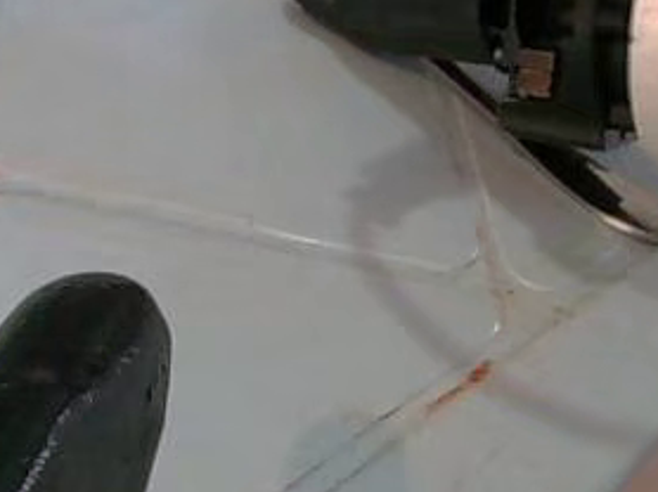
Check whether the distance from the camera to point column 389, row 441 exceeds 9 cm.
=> yes
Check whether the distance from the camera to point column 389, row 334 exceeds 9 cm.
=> yes
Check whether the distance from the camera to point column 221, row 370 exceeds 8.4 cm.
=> yes
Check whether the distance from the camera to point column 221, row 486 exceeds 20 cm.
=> no
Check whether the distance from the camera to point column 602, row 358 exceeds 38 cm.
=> no
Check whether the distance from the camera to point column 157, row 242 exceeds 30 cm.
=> no
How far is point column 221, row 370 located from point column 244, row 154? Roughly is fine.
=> 6 cm
